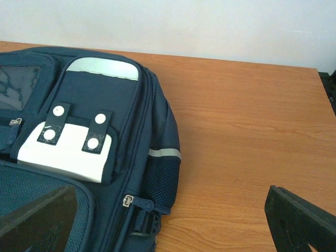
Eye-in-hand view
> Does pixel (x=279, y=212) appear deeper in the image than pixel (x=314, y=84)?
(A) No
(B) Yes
(A)
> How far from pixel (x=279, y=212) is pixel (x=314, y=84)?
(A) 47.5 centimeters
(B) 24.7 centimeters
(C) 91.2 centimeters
(A)
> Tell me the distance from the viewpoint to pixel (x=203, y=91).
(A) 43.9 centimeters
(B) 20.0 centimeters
(A)
